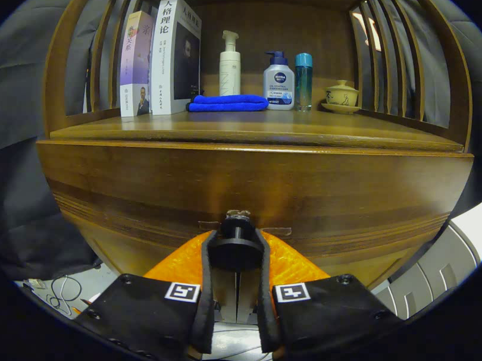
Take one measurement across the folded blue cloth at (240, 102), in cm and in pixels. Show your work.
Physical size ≈ 13.3 cm
Endpoints: (190, 103), (268, 102)
Size in pixels = √((268 − 190)² + (103 − 102)²) = 78 px
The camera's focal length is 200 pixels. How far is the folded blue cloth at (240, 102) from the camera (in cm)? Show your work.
Depth = focal length × physical size ÷ size in pixels = 200 × 13.3 ÷ 78 = 34.1 cm
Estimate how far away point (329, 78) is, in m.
0.431
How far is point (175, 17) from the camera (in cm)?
23.6
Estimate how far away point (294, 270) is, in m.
0.083
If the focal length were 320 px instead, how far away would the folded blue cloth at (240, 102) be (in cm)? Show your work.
Depth = focal length × physical size ÷ size in pixels = 320 × 13.3 ÷ 78 = 54.6 cm
